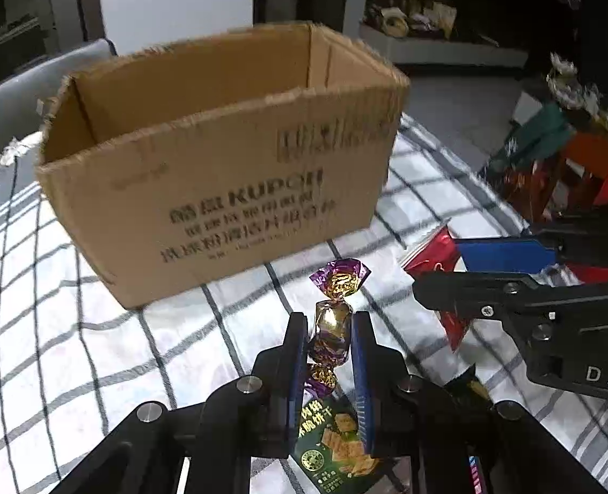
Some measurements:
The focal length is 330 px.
camera range to the counter located at (64,356) - 21.3 cm
closest between the open cardboard box located at (225,174) and the point at (287,6) - the open cardboard box located at (225,174)
camera-to-green biscuit packet located at (337,448) distance - 18.1 cm
line length the counter located at (64,356) to the green biscuit packet located at (337,448) - 22.7 cm
the point at (372,442) depth value - 6.7 cm
larger camera distance the point at (286,89) or the point at (495,42) - the point at (495,42)
